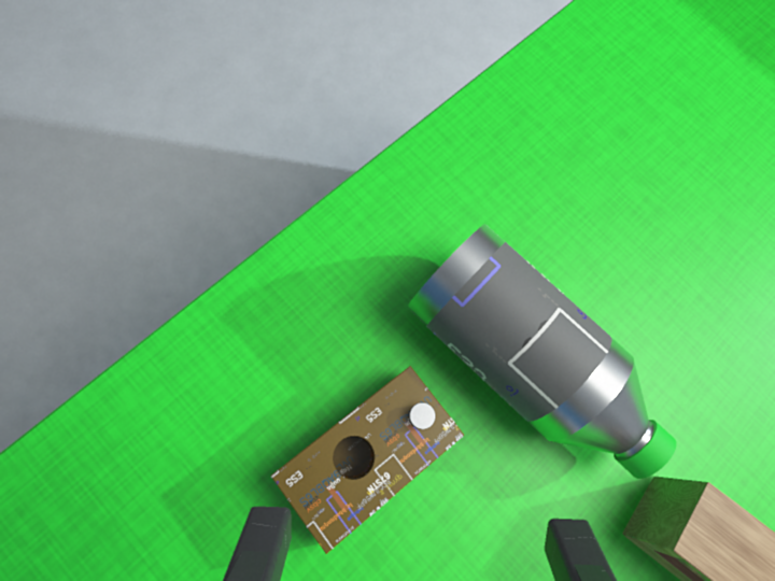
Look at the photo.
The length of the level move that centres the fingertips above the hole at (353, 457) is 1.5cm.
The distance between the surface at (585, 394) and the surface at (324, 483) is 13.6cm.
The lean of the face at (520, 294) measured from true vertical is 84°.
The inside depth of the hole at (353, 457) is 2.6cm.
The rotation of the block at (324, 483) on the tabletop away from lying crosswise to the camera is 38°.
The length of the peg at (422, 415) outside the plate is 0.6cm.
